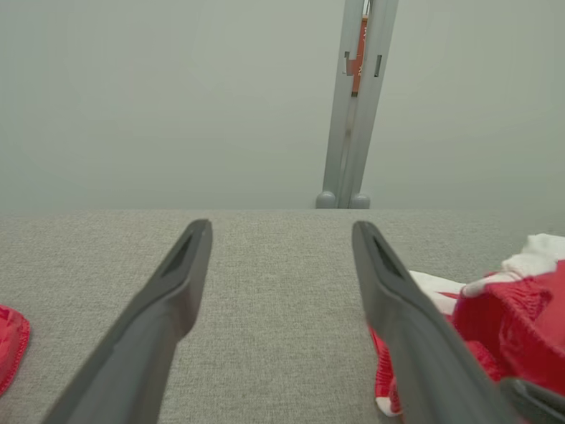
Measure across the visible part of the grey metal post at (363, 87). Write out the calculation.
True span ≈ 8.0 cm
Edges: (334, 83), (381, 90)
Apparent span = √((381 − 334)² + (90 − 83)²) = 48 px
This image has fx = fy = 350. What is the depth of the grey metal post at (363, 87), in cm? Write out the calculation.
Distance from the camera = focal length × true span / apparent span = 350 × 8.0 / 48 = 58.3 cm
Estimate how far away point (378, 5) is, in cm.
53.9
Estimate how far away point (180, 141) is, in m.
0.632
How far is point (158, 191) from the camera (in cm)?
67.9
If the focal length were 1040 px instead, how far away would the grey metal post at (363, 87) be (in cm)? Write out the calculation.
Distance from the camera = focal length × true span / apparent span = 1040 × 8.0 / 48 = 173.3 cm
